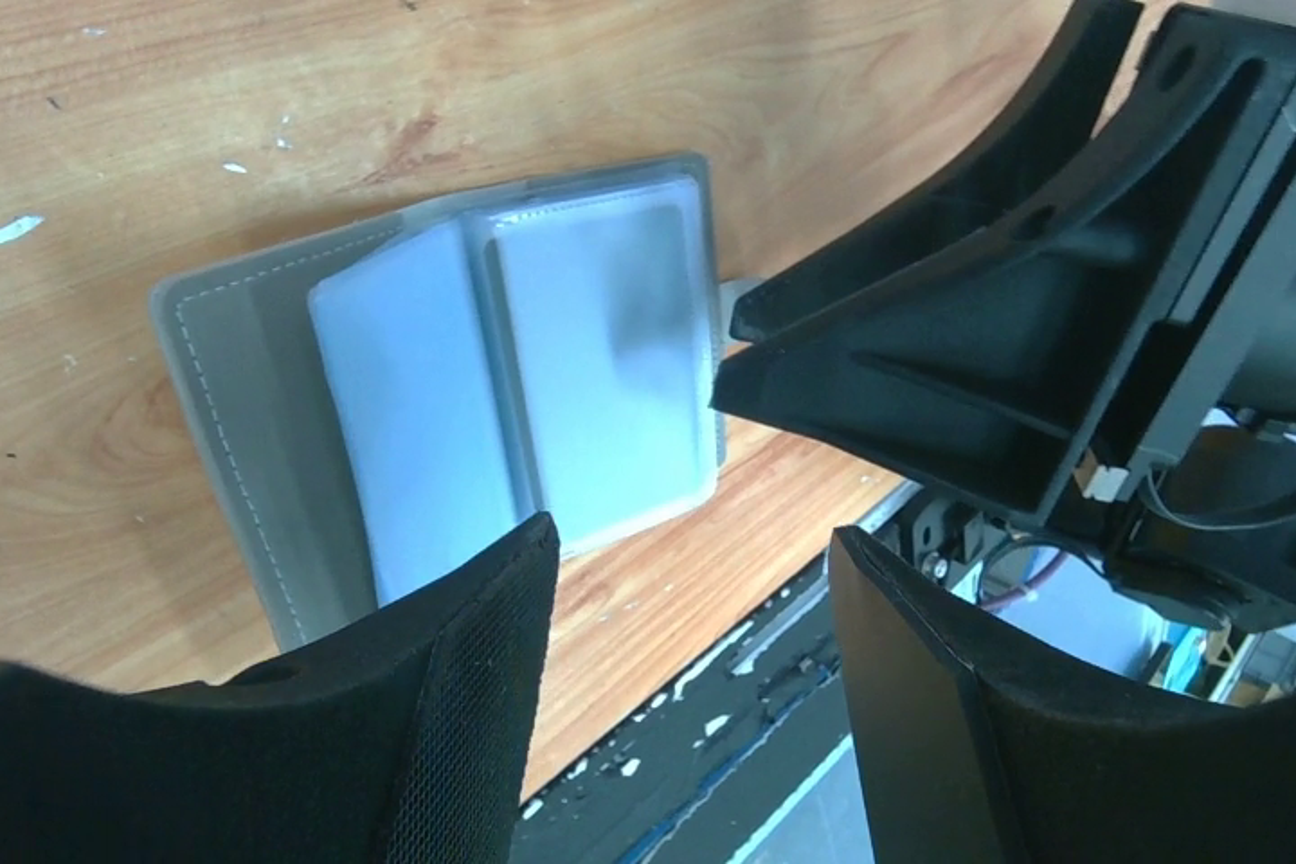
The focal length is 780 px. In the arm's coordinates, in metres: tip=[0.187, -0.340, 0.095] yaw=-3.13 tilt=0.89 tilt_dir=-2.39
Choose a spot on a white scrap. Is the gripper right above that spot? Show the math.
White scrap: at (24, 224)
Going straight down, the gripper lands at: (511, 444)
Error right in the image ≈ -0.086 m
Error up in the image ≈ 0.056 m
Image right, in the arm's axes = (cos(yaw), sin(yaw)) = (cos(-3.13), sin(-3.13)) = (-1.000, -0.012)
Image up, in the arm's axes = (-sin(yaw), cos(yaw)) = (0.012, -1.000)
Move = error right × image right + error up × image up = -0.086 × (-1.000, -0.012) + 0.056 × (0.012, -1.000) = (0.087, -0.055) m
Goal = tip + move = (0.187, -0.340) + (0.087, -0.055) = (0.274, -0.395) m
Distance to move = √(0.087² + (-0.055)²) = 0.103 m
Lined up (within 0.02 m)? 0.103 ≥ 0.02, so no
